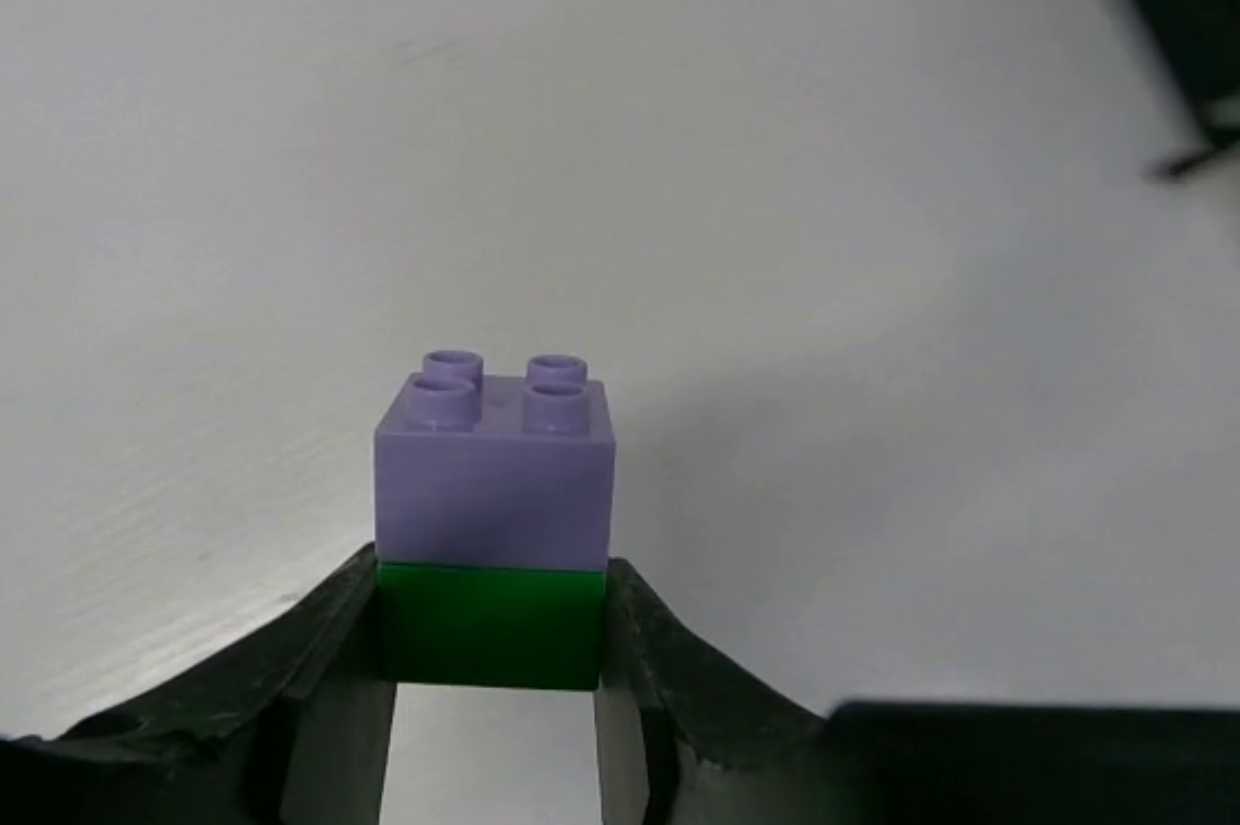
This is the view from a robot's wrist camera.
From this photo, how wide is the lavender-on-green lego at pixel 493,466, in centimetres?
3.2 cm
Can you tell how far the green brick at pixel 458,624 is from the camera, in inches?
4.9 in
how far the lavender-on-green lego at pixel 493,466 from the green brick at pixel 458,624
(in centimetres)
2.4 cm
